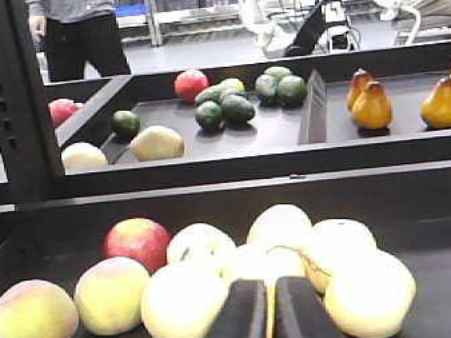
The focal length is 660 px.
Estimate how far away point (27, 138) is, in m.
0.861
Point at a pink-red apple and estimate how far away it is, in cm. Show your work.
Position in the image: (192, 82)
Edges: (178, 95), (202, 72)
Size in pixels = sqrt((202 - 178)^2 + (95 - 72)^2) = 33 px
Physical size ≈ 7.9 cm
Depth = focal length * physical size / size in pixels = 660 * 7.9 / 33 = 158.0 cm
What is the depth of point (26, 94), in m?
0.853
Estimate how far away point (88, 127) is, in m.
1.252
